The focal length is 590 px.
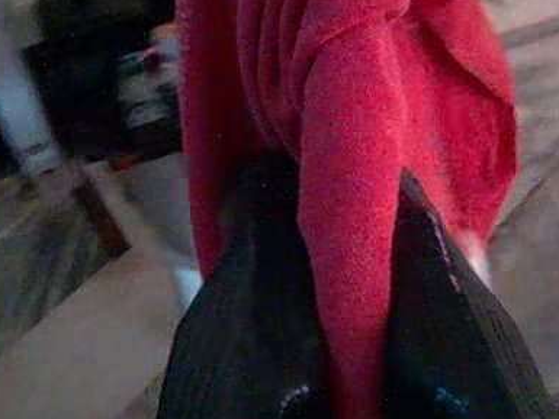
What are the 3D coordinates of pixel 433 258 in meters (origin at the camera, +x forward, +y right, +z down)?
(0.062, 0.016, 0.005)

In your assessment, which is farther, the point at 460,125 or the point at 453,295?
the point at 460,125

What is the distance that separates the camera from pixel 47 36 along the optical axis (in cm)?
16.5

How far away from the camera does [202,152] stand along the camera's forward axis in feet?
0.304

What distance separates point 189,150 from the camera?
93 millimetres

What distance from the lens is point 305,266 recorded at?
2.47 inches

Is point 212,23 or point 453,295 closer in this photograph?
point 453,295

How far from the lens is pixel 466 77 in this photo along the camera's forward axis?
129mm

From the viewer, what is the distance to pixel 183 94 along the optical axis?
0.091m

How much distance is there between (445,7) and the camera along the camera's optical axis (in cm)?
11.4

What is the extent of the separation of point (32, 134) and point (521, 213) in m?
1.023

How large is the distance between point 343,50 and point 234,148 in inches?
1.29

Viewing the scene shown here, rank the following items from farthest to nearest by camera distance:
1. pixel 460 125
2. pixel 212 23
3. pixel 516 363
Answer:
pixel 460 125
pixel 212 23
pixel 516 363

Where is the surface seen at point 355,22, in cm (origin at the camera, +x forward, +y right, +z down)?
(6.5, 0.9, -2.1)

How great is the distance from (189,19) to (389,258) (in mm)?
48

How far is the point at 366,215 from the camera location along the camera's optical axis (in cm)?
6.0

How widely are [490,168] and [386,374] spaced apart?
93 mm

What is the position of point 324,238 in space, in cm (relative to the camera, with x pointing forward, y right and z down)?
(6.1, 0.5, 0.3)

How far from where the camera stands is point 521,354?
59 mm

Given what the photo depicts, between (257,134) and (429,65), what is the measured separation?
5.3 centimetres

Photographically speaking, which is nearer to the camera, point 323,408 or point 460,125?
point 323,408

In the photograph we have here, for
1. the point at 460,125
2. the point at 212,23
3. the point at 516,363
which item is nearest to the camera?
the point at 516,363
